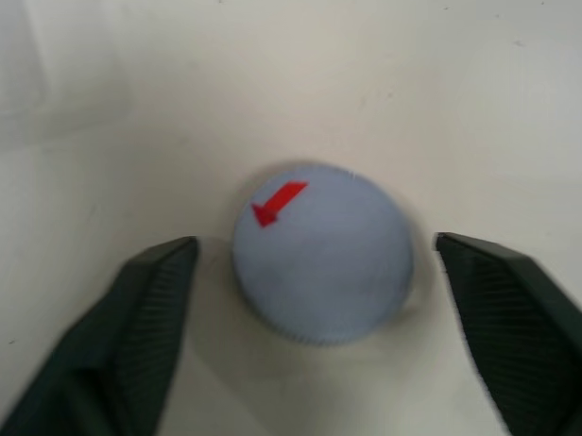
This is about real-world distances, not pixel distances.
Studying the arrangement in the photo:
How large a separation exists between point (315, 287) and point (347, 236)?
1.6cm

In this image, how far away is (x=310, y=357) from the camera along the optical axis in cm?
9.5

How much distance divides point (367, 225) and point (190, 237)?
4.5cm

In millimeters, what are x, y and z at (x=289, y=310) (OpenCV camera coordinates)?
(0, 23, 92)

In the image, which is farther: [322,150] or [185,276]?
[322,150]

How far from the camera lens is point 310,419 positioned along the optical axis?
90 mm

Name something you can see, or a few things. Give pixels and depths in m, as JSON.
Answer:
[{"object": "lid", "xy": [321, 254], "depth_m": 0.094}]

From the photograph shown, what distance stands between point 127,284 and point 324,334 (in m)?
0.047

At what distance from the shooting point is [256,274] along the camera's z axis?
9.4 centimetres

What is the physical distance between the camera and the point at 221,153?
0.116 m

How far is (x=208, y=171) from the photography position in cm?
11.3

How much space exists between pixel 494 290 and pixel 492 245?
0.043ft

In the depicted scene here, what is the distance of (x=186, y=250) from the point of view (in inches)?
3.36

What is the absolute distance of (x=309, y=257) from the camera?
9.4 centimetres

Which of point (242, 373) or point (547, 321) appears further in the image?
point (242, 373)

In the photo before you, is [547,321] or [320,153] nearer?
[547,321]

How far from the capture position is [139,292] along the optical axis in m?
0.066

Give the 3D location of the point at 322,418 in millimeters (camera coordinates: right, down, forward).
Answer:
(8, 49, 91)
